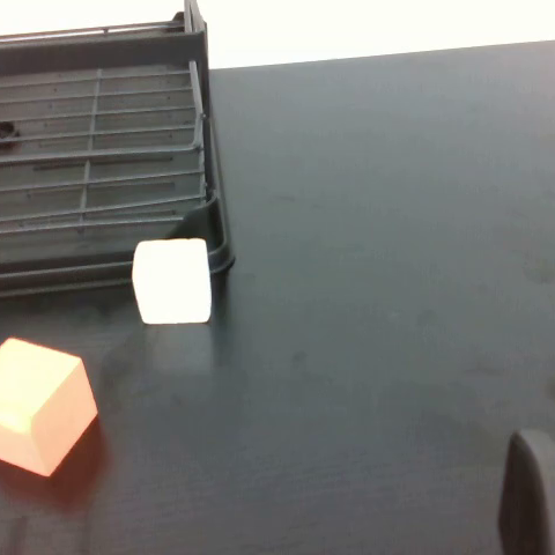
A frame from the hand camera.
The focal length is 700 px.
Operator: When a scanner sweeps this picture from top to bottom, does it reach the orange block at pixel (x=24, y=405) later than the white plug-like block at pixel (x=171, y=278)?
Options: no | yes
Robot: yes
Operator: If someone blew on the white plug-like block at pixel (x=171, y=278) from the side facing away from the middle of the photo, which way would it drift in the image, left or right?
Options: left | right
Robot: right
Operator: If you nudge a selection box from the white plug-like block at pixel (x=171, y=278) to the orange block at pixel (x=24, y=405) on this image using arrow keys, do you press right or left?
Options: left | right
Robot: left
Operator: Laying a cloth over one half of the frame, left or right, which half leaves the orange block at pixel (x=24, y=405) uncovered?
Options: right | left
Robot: right
